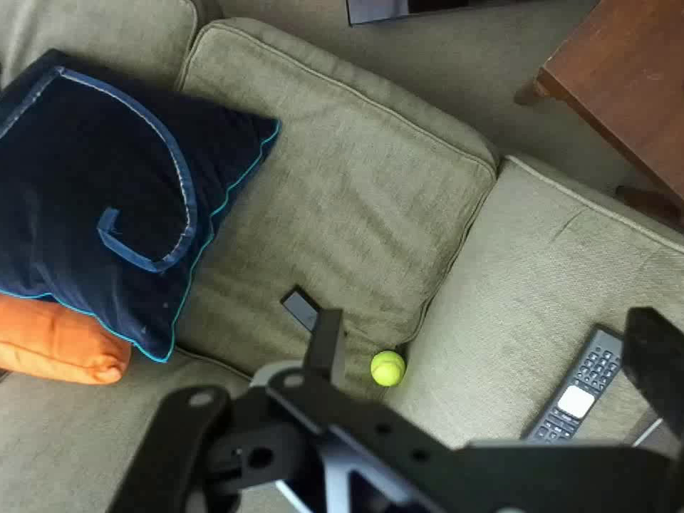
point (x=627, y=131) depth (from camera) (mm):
444
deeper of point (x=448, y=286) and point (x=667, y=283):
point (x=448, y=286)
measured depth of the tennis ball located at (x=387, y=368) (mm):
607
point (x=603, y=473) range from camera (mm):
85
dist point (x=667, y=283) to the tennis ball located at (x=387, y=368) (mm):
307
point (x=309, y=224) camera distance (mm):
606
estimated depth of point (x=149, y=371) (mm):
657
